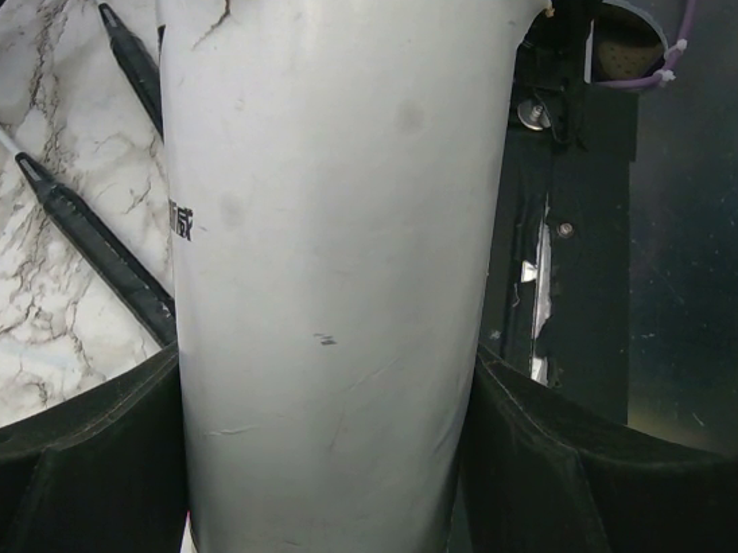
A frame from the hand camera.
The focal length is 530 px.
How far back from the lens is the spot at (377, 119)?
2.9 inches.
how far away is the white tube at (322, 217) from the camera in this shot
3.0 inches.
How far are the spot at (39, 234) and the white tube at (322, 217) from each other?
14.2 inches.
Tell me which of the spot at (683, 267) and the spot at (362, 316) sits nearer to the lens.
The spot at (362, 316).
For my depth test, please say which of the spot at (504, 320) and the spot at (508, 425) is the farther object.
The spot at (504, 320).
Depth estimate for the spot at (39, 234), please.
14.1 inches.
Can you tell how far the spot at (362, 522) is from the camera?
3.7 inches.
